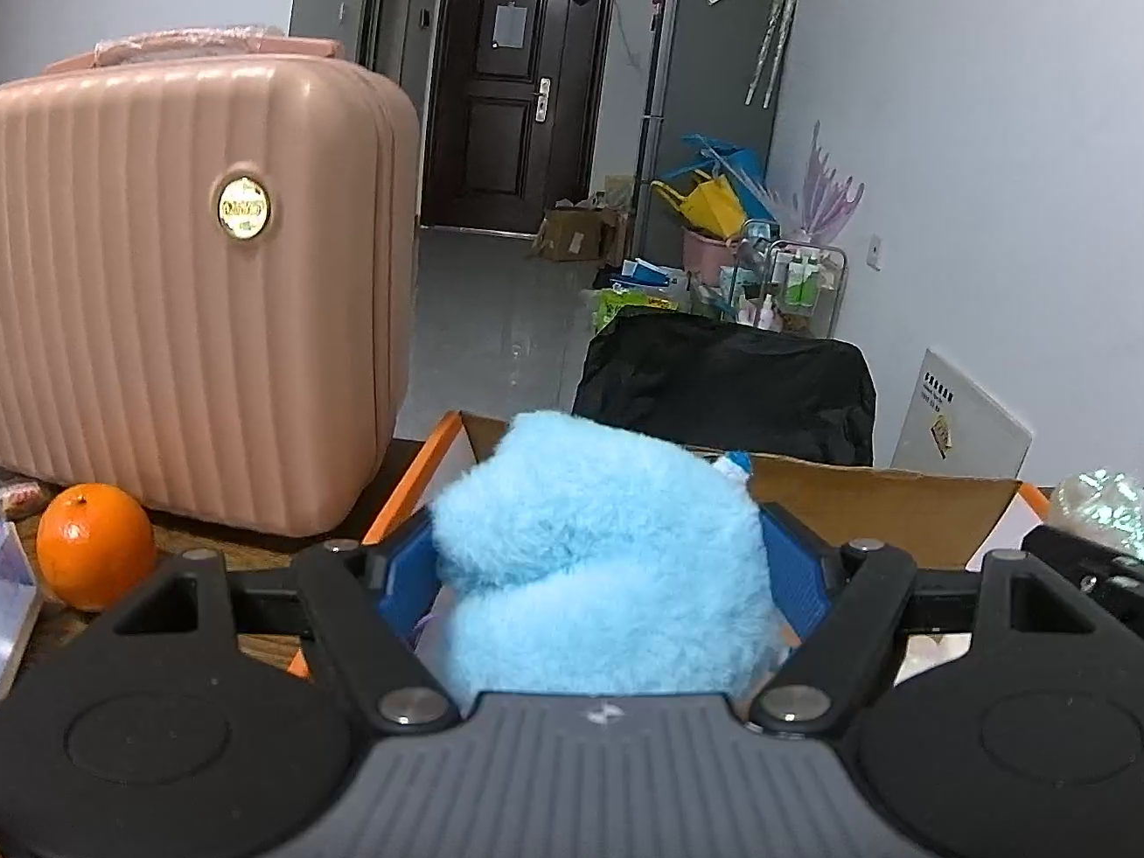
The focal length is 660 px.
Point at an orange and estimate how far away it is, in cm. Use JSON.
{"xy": [97, 553], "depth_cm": 21.0}
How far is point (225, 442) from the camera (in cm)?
26.6
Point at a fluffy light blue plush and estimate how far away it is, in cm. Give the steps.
Pixel: (603, 561)
Edges: (441, 560), (763, 548)
Size in pixels = √((763 - 441)² + (560 - 548)²) = 322 px
Real size ≈ 6.6 cm
Depth = focal length · real size / size in pixels = 660 · 6.6 / 322 = 13.5 cm
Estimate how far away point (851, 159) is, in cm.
183.8
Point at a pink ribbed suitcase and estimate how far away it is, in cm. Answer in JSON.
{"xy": [170, 244], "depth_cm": 23.0}
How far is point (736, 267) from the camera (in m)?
2.160
